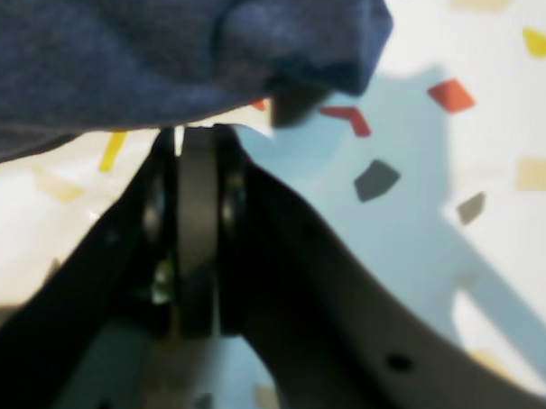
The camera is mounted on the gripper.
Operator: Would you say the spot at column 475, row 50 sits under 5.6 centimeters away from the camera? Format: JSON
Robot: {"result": false}
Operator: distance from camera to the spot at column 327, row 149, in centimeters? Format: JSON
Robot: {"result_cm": 12.5}
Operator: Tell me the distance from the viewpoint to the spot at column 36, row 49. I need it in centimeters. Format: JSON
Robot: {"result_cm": 10.0}
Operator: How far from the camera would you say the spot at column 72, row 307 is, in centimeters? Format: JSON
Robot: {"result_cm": 6.5}
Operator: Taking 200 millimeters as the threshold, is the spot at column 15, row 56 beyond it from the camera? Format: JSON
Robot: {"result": false}
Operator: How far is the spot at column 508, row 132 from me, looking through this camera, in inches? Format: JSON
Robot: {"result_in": 4.9}
